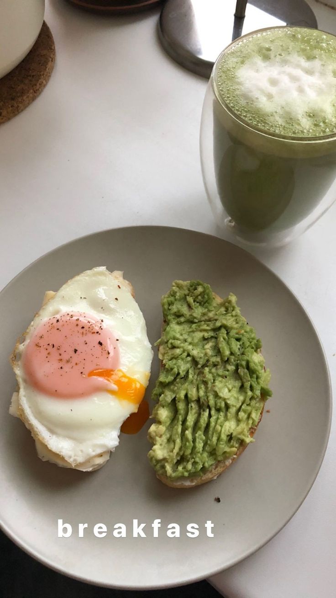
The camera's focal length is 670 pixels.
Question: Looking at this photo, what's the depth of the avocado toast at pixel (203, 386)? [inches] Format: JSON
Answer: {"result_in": 14.3}

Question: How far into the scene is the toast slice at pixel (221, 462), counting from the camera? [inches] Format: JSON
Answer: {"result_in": 14.1}

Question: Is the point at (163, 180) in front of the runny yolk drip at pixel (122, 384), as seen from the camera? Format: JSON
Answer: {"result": false}

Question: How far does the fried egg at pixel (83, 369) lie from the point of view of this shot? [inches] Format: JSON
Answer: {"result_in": 14.7}

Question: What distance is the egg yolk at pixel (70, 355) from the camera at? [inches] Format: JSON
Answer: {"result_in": 14.8}

